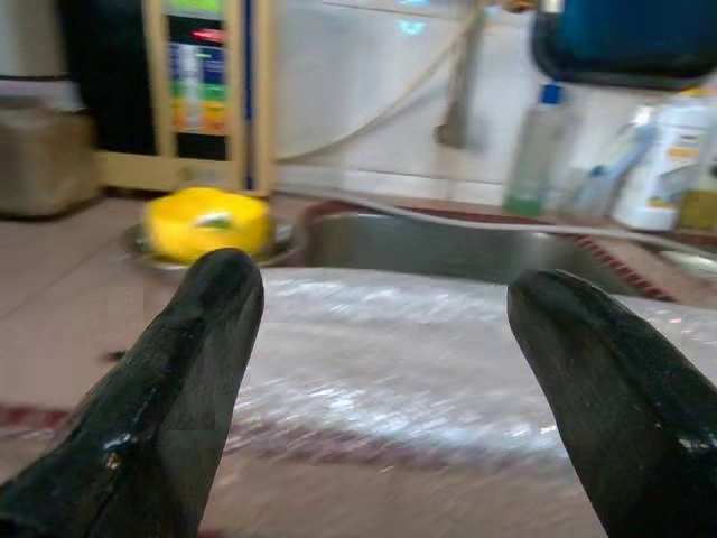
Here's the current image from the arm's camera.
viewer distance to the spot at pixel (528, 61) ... 27.0 inches
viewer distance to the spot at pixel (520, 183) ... 27.6 inches
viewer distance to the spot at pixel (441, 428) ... 10.0 inches
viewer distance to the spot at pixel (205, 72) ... 20.4 inches
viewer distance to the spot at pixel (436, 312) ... 13.2 inches
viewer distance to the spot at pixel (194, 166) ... 22.0 inches
